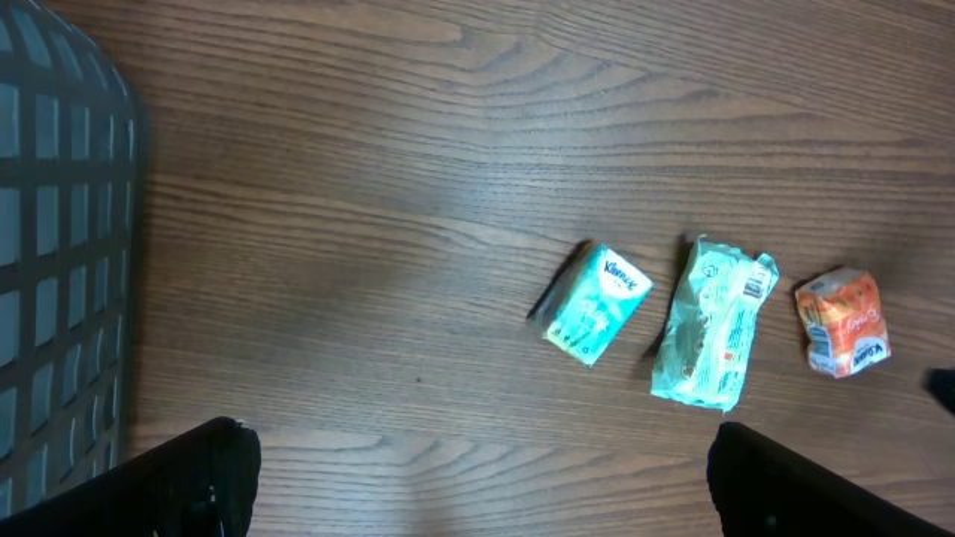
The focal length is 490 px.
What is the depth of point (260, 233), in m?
0.310
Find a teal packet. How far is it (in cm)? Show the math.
Pixel: (727, 282)
Edges: (688, 403), (738, 249)
Span in the image = sqrt((738 - 688)^2 + (403 - 249)^2) = 162 px
Real span ≈ 11.5 cm
Distance from the camera = focal length * real span / span in the image = 490 * 11.5 / 162 = 34.8 cm
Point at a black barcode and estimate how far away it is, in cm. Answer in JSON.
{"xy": [816, 333], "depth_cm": 37.7}
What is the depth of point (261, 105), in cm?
29.6
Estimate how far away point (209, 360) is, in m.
0.319
